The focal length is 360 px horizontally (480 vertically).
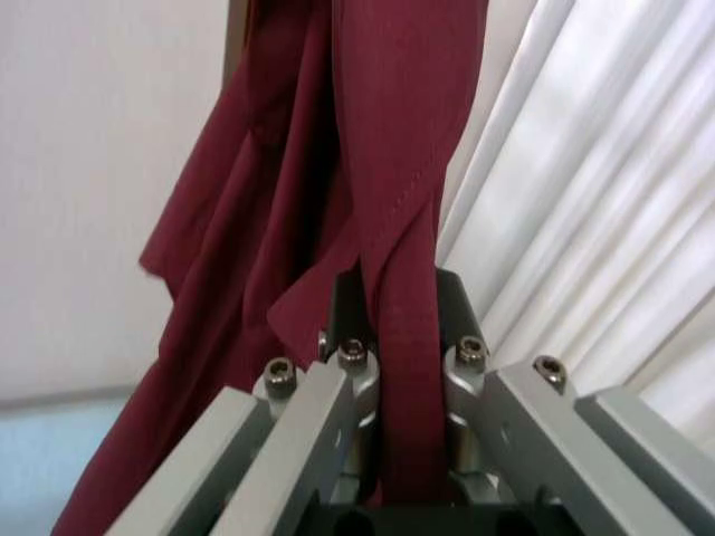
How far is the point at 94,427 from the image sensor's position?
1.866 feet

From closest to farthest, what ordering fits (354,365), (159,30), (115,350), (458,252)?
(354,365)
(159,30)
(115,350)
(458,252)

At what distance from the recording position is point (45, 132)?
0.38 m

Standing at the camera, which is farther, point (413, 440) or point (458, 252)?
point (458, 252)

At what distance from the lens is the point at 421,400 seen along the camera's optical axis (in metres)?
0.09

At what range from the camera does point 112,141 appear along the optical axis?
0.41 m

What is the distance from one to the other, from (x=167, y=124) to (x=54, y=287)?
229 millimetres

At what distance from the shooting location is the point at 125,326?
54.2cm

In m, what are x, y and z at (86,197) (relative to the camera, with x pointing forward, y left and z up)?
(0.425, 0.318, 0.066)

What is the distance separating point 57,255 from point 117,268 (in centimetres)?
6.6

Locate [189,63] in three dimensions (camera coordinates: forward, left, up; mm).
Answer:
(397, 182, 173)

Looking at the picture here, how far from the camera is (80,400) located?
577 mm

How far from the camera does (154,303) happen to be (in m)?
0.54

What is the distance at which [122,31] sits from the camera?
0.36m

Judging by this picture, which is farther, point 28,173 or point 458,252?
point 458,252

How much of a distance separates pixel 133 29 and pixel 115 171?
0.13m

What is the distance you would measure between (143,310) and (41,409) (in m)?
0.20
